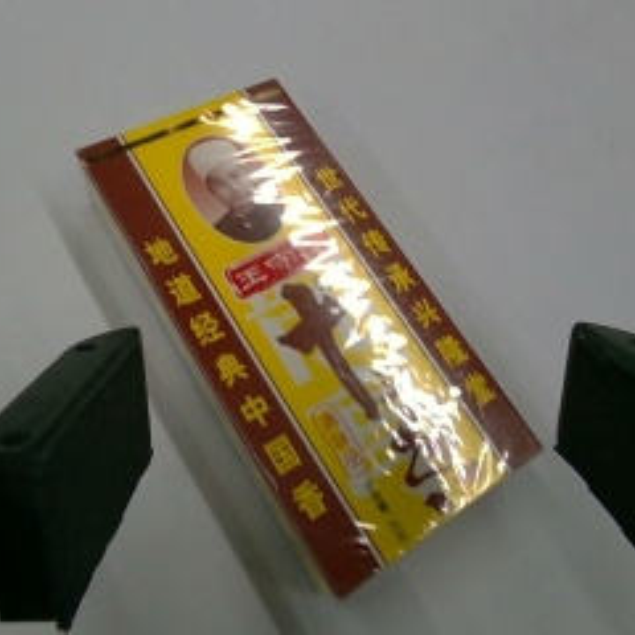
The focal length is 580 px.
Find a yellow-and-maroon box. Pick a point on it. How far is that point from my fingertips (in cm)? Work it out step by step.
Where the fingertips would meet: at (351, 350), depth ≈ 11.2 cm
Yellow-and-maroon box: at (379, 427), depth ≈ 12.7 cm
Forward = object depth - fingertip depth = 12.7 - 11.2 = 1.5 cm
Right of the fingertips ≈ 0.7 cm
Down from the fingertips ≈ 1.8 cm
Distance = sqrt(forward^2 + right^2 + down^2) = sqrt(1.5^2 + 0.7^2 + 1.8^2) = 2.4 cm
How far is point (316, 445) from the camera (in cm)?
12.3
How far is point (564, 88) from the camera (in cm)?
21.4
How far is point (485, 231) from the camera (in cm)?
18.5
